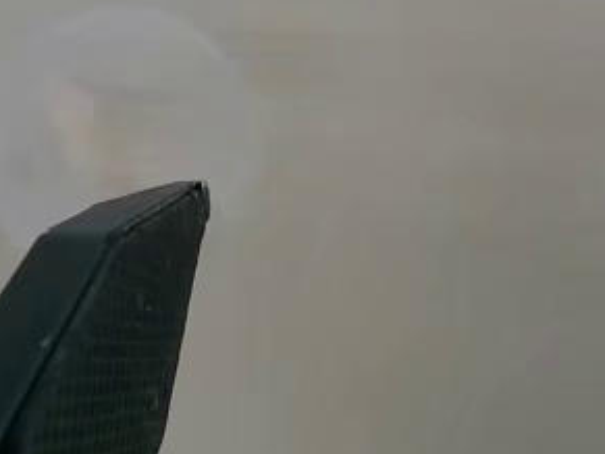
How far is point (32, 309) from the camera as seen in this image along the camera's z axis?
0.071m

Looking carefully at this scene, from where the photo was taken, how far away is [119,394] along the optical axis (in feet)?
0.254

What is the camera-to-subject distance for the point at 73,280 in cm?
7.3

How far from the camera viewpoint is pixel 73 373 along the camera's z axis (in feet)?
0.228

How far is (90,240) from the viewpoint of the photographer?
78mm

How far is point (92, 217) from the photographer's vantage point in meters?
0.086

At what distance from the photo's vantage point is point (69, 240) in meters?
0.078

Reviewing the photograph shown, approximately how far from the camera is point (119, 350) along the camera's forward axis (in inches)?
3.05

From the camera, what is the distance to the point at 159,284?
0.288 ft
